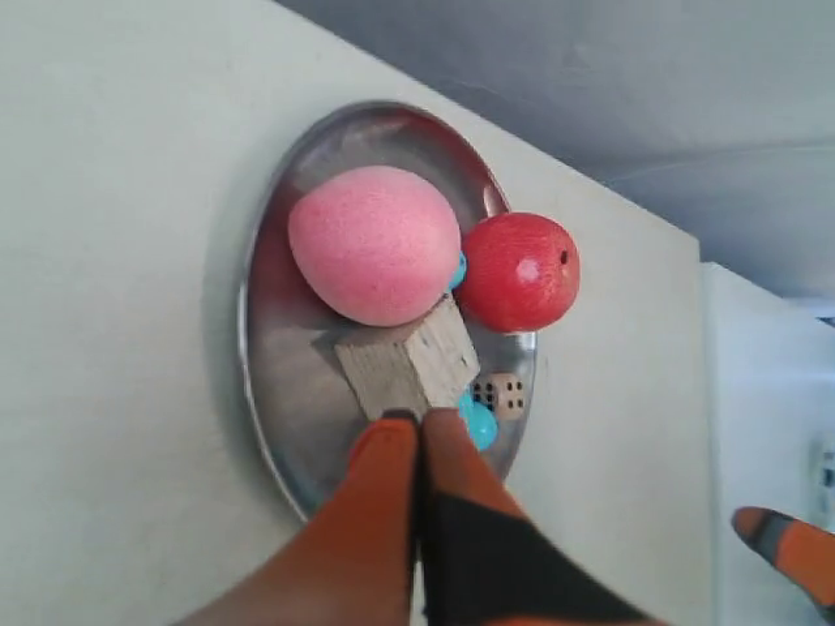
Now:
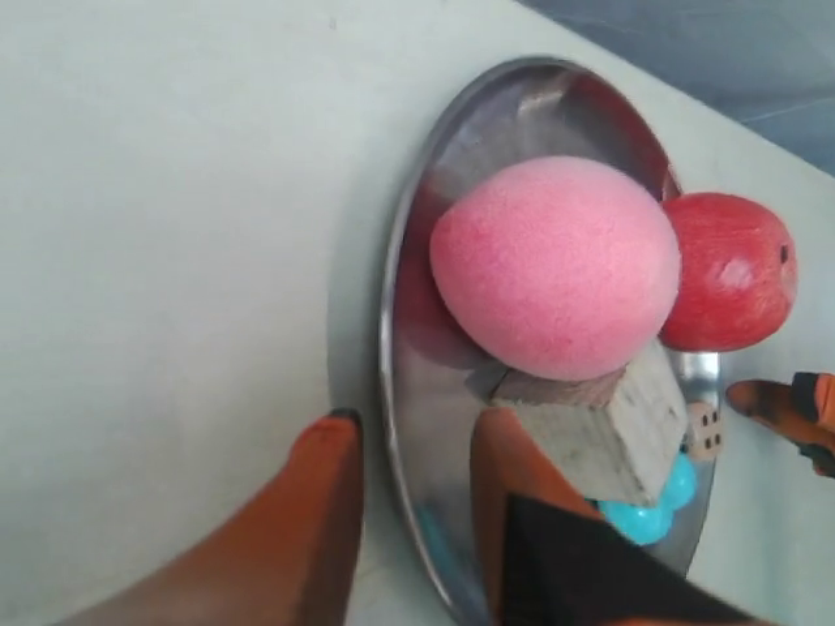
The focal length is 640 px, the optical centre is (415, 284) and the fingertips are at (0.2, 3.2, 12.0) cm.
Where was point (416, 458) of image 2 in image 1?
[270, 392]
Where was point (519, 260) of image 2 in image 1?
[342, 229]
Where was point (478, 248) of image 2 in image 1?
[317, 221]
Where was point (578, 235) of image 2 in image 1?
[381, 213]
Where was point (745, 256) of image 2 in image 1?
[533, 256]
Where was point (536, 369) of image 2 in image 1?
[358, 316]
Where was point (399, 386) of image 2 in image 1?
[257, 320]
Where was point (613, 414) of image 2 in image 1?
[409, 348]
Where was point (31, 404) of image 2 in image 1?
out of view
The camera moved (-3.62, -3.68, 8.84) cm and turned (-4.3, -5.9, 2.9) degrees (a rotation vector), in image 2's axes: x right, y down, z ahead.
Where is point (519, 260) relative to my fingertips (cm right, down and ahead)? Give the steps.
Match in image 1: (342, 229)
Lens distortion: small
Without the rotation = (342, 229) rotated by (4.3, 5.9, -2.9) degrees = (404, 183)
Shift in x = 404 - 519 = -115 px
Pixels from centre = 404 - 415 = -11 px
Depth = (focal length × move right - pixels from centre × move ahead) / shift = (640 × (-3.62) - (-11) × 8.84) / (-115) = (-2316.8 - (-97.24)) / (-115) = -2219.56 / (-115) = 19.3 cm
Right of the camera = (x - centre x) × depth / focal length = (519 - 415) × 19.3 / 640 = 3.1 cm
Down from the camera = (y - centre y) × depth / focal length = (260 - 284) × 19.3 / 640 = -0.7 cm
From the fingertips = (right, down, depth) - fingertips = (3.1, -0.7, 19.3) - (0.2, 3.2, 12.0) = (2.9, -3.9, 7.3) cm
Would closing now pinch that exact spot? no
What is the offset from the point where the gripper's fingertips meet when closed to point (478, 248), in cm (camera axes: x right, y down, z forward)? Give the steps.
Match in image 1: (317, 221)
Lens distortion: small
Without the rotation = (317, 221) rotated by (4.3, 5.9, -2.9) degrees = (379, 176)
Shift in x = 379 - 478 = -99 px
Pixels from centre = 379 - 415 = -36 px
Depth = (focal length × move right - pixels from centre × move ahead) / shift = (640 × (-3.62) - (-36) × 8.84) / (-99) = (-2316.8 - (-318.24)) / (-99) = -1998.56 / (-99) = 20.2 cm
Right of the camera = (x - centre x) × depth / focal length = (478 - 415) × 20.2 / 640 = 2.0 cm
Down from the camera = (y - centre y) × depth / focal length = (248 - 284) × 20.2 / 640 = -1.1 cm
From the fingertips = (right, down, depth) - fingertips = (2.0, -1.1, 20.2) - (0.2, 3.2, 12.0) = (1.8, -4.3, 8.2) cm
Would closing now pinch that exact spot? no
